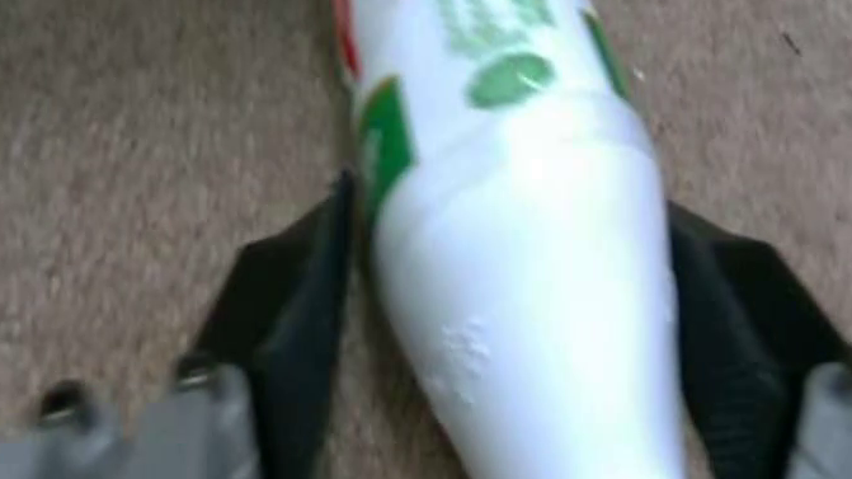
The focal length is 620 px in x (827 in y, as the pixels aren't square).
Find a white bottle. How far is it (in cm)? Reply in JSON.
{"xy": [516, 207], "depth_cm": 9.6}
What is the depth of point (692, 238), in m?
0.104
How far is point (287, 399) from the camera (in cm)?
8.3
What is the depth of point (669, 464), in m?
0.094
